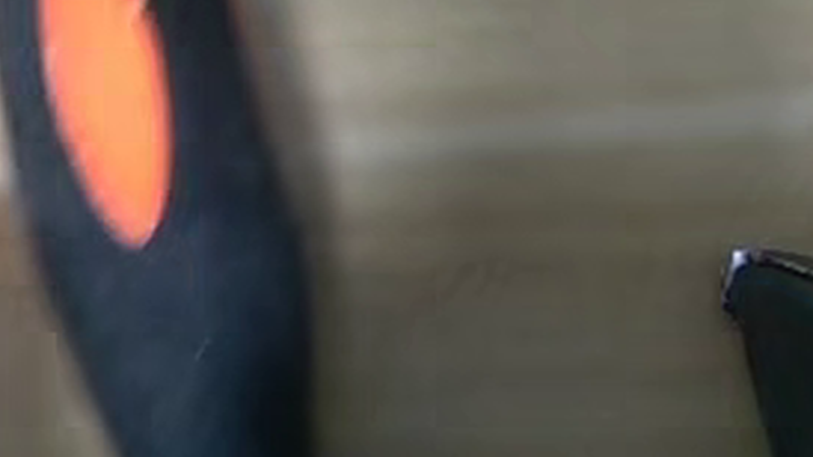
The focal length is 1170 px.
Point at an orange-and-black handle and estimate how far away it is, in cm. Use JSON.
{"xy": [164, 227], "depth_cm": 9.6}
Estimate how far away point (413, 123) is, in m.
0.115
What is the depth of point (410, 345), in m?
0.108
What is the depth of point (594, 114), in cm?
11.3
